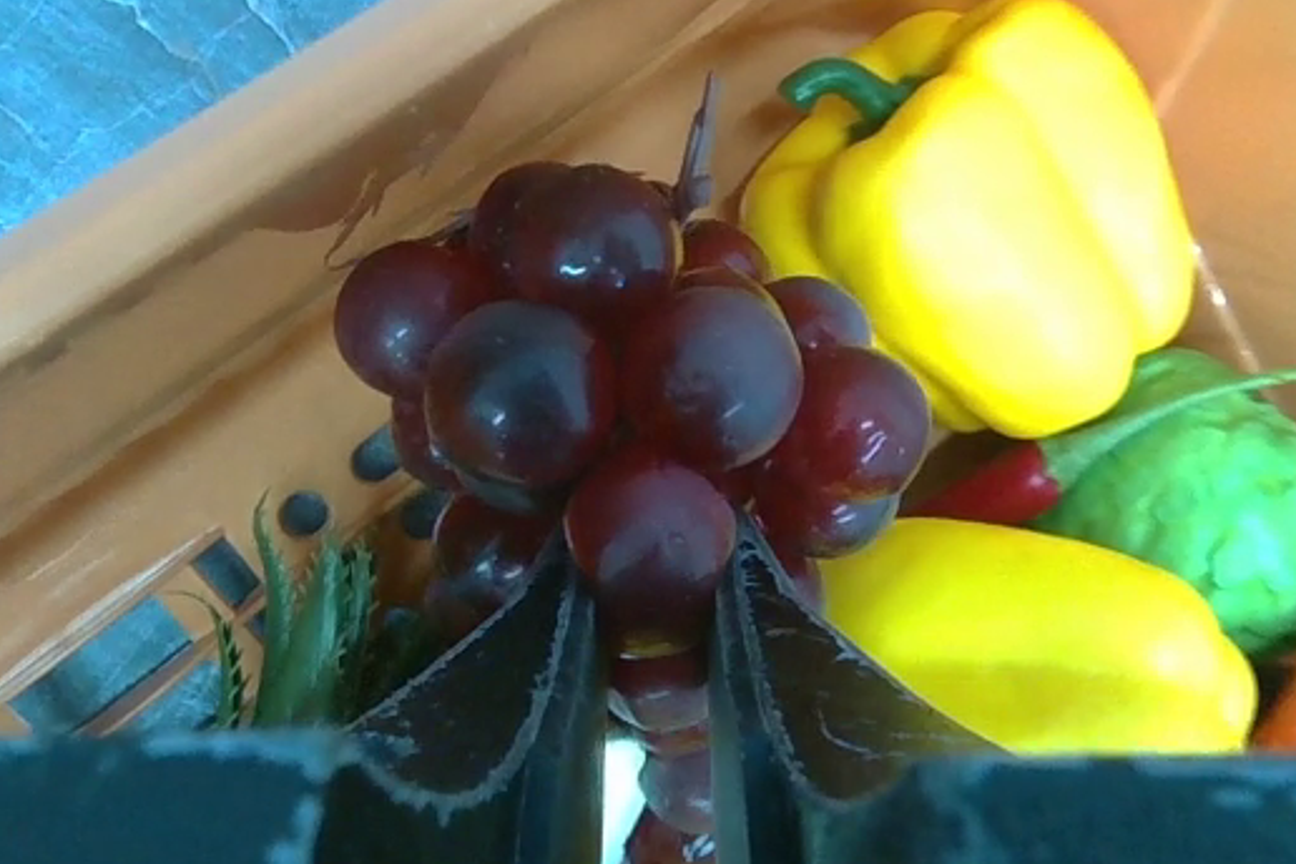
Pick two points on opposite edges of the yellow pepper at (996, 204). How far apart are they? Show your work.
Physical span ~ 8.6 cm
Edges: (832, 57), (1156, 347)
Apparent span = sqrt((1156 - 832)**2 + (347 - 57)**2) = 435 px
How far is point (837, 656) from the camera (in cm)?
9.3
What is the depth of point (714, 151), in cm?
23.8
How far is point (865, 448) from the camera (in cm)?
14.1
